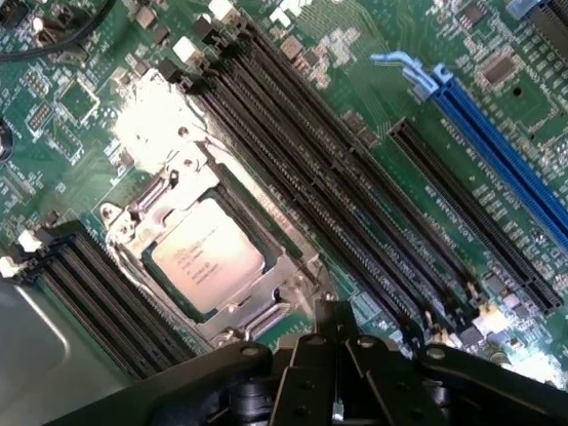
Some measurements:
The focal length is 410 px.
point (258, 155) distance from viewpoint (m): 0.163
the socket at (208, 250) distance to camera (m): 0.176
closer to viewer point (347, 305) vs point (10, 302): point (347, 305)
